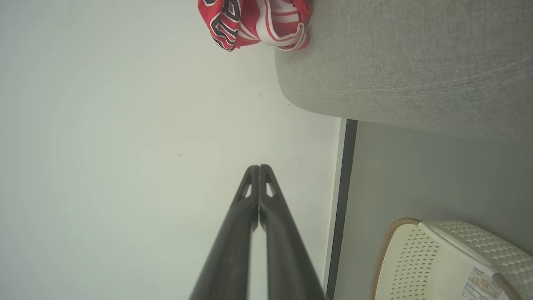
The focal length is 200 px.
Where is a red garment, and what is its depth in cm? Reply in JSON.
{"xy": [247, 22], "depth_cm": 25.0}
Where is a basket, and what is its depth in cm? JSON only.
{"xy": [444, 261], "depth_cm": 42.8}
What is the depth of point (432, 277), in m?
0.46
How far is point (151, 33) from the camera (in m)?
0.53
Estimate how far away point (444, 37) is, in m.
0.14
